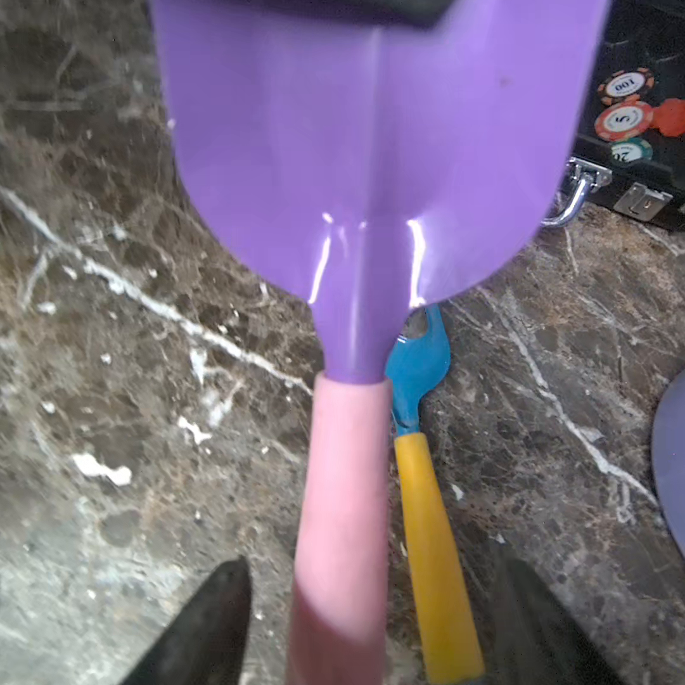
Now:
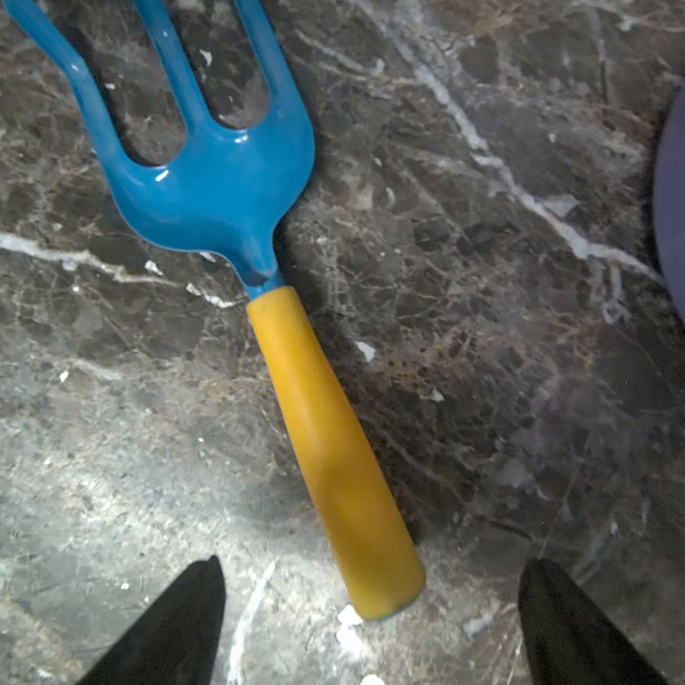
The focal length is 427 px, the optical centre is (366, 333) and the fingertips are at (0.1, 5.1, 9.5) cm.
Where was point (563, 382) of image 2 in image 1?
[587, 556]
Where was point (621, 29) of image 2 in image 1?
[631, 343]
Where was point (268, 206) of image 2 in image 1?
[417, 385]
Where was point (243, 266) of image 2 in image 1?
[398, 414]
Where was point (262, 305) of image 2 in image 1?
[409, 440]
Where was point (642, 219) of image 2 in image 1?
[643, 458]
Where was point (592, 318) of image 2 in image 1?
[609, 515]
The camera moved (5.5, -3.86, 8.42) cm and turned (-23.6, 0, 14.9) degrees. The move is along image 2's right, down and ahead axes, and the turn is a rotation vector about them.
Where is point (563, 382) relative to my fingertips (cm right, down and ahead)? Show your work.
Match in image 1: (587, 556)
Lens distortion: small, but non-square pixels can throw off triangulation
Estimated depth ≈ 16.0 cm
Right of the camera = (x - centre x) · depth / focal length = (563 - 366) · 16.0 / 427 = 7.4 cm
Down from the camera = (y - centre y) · depth / focal length = (382 - 333) · 16.0 / 427 = 1.8 cm
Offset = (right, down, depth) - fingertips = (7.4, 1.8, 16.0) - (0.1, 5.1, 9.5) = (7.3, -3.3, 6.5) cm
Is that point where the fingertips would close? no
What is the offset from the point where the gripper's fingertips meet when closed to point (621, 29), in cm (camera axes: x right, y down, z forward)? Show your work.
Match in image 1: (631, 343)
Lens distortion: small, but non-square pixels can throw off triangulation
Estimated depth ≈ 16.8 cm
Right of the camera ≈ 10.1 cm
Down from the camera ≈ -11.2 cm
Offset = (right, down, depth) - fingertips = (10.1, -11.2, 16.8) - (0.1, 5.1, 9.5) = (10.0, -16.3, 7.3) cm
Is that point where the fingertips would close? no
